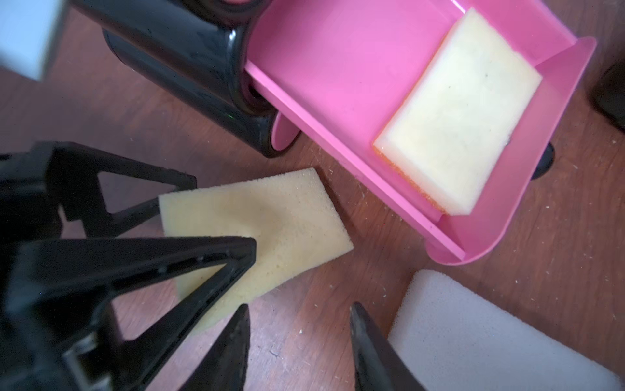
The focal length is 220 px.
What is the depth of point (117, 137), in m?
0.23
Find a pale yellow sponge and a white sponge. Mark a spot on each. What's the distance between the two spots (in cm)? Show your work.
Pale yellow sponge: at (464, 111), depth ~ 14.3 cm
White sponge: at (474, 325), depth ~ 14.0 cm
Gap across the image ~ 12.9 cm
Depth gap = 14.3 - 14.0 = 0.3 cm
Distance = sqrt(gap across the image**2 + depth gap**2) = sqrt(12.9**2 + 0.3**2) = 12.9 cm
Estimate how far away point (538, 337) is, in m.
0.14
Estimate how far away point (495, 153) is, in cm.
14.2
